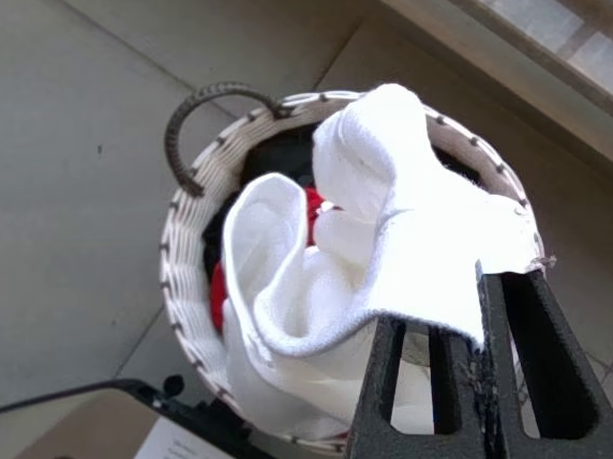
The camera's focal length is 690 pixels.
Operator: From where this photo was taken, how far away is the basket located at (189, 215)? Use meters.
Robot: 0.700 metres.
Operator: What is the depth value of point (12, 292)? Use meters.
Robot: 1.013 metres.
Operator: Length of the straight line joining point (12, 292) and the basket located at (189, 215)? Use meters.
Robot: 0.437 metres.
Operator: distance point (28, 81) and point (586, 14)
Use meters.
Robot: 0.743 metres.
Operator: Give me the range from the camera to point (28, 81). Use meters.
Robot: 1.018 metres.
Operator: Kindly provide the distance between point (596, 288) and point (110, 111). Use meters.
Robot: 0.737 metres.
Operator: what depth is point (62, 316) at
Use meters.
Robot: 1.010 metres.
